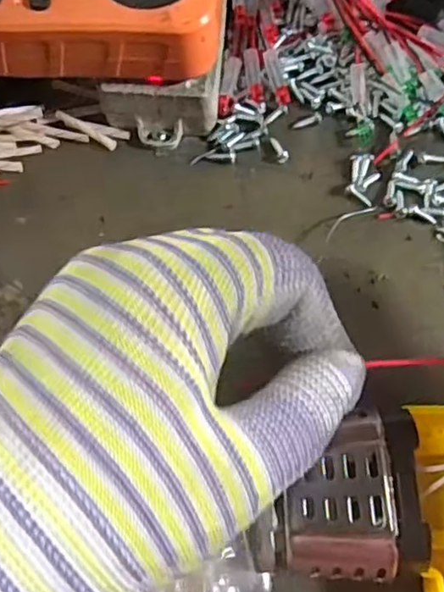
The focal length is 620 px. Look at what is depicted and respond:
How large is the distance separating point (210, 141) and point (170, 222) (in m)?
0.046

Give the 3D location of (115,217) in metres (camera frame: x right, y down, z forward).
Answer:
(-0.049, -0.036, 0.287)

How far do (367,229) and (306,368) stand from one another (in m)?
0.138

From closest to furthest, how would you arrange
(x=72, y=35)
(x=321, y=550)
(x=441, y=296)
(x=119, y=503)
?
(x=119, y=503)
(x=321, y=550)
(x=72, y=35)
(x=441, y=296)

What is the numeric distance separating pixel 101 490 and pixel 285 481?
45 mm

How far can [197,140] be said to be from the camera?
0.995 ft

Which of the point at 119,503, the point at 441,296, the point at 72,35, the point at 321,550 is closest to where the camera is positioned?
the point at 119,503

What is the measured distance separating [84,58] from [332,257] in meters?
0.136

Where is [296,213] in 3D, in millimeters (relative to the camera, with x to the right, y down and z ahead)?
(35, -38, 290)

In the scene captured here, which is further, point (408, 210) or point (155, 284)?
point (408, 210)

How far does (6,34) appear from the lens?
246 mm

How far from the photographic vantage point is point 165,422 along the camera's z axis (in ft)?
0.442

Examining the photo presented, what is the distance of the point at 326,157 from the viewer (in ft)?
0.989

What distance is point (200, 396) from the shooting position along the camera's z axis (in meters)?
0.143

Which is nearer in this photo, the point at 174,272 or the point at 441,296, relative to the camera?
the point at 174,272

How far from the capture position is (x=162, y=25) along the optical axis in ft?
0.787

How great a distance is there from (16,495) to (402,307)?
19.6 cm

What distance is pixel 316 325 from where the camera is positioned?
0.569ft

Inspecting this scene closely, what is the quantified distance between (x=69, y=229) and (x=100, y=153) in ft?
0.133

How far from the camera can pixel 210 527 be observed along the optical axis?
139 millimetres

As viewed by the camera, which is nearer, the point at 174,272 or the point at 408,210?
the point at 174,272

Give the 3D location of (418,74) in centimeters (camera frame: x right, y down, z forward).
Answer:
(9.4, -10.6, 30.3)

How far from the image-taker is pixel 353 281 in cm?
27.9
